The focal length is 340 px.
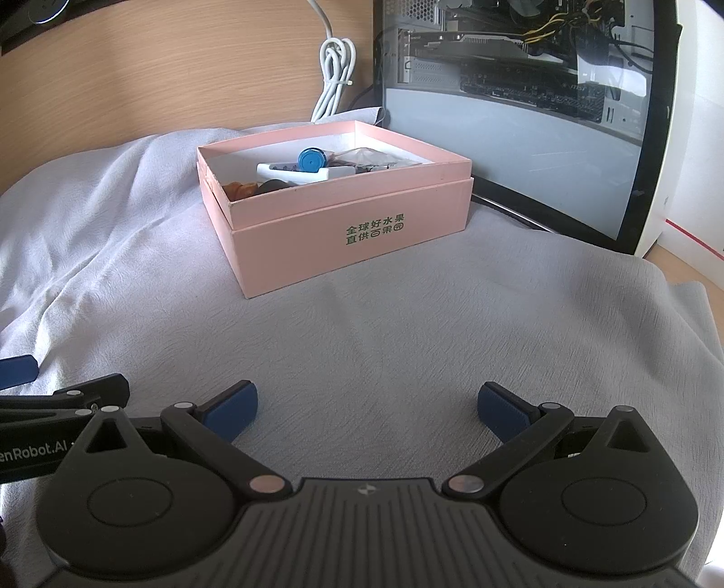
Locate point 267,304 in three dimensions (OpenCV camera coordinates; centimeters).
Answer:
(-6.3, -0.2, 20.9)

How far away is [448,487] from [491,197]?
310 mm

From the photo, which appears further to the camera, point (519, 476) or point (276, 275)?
point (276, 275)

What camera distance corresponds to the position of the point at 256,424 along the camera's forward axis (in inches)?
5.57

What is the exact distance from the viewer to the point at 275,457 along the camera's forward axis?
5.08 inches

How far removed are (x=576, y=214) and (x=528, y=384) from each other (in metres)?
0.171

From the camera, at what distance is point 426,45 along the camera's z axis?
33.8 centimetres

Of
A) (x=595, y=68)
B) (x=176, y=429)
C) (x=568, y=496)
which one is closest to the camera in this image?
(x=568, y=496)

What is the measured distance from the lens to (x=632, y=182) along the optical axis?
0.590ft

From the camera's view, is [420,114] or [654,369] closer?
[654,369]

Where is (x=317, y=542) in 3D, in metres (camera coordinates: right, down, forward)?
(-0.007, 0.036, 0.042)

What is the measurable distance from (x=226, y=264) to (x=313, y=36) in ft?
1.169

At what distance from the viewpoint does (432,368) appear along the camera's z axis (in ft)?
0.550

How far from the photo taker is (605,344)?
0.571 feet

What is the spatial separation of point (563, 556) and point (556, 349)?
0.162 metres

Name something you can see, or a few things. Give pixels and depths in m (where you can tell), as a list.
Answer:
- clear wrapper (367, 158)
- blue cap (312, 159): 0.254 m
- pink cardboard box (344, 226): 0.220 m
- coiled white cable (335, 77)
- glass-sided computer case (521, 104)

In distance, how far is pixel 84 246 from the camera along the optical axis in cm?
26.6

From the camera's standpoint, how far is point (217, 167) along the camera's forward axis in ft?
1.014
